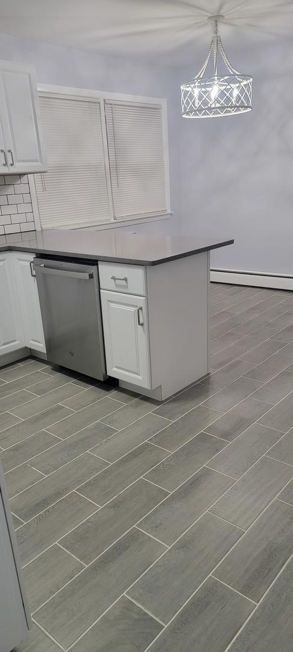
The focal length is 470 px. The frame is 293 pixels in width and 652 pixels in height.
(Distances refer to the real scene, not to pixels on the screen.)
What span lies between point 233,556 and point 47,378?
191 centimetres

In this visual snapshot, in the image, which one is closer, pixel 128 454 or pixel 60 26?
pixel 128 454

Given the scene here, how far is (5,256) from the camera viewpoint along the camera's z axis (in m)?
3.24

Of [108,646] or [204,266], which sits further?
[204,266]

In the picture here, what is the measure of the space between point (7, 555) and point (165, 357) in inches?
64.5

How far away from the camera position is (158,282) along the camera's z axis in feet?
8.36

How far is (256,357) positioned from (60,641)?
2390 millimetres

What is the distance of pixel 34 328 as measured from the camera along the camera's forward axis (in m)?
3.36

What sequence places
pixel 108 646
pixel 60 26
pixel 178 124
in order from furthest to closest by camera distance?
pixel 178 124
pixel 60 26
pixel 108 646

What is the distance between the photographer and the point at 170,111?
5.32 m

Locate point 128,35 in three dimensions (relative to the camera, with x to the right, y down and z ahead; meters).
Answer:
(-0.15, -2.40, 3.85)

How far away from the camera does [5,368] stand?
11.3ft

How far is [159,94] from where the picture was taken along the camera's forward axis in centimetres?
512

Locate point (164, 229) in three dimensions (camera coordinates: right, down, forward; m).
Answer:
(0.22, -1.15, 5.59)

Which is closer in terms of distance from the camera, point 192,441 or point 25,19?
point 192,441

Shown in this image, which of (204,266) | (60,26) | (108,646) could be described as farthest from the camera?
(60,26)

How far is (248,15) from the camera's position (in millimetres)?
3566

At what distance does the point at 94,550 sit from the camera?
5.67 feet

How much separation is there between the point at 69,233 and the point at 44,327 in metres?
0.89

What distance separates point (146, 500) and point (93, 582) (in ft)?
1.44

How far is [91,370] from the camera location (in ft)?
9.80

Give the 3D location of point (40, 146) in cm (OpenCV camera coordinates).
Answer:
(-80, -135, 351)

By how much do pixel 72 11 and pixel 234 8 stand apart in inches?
45.8
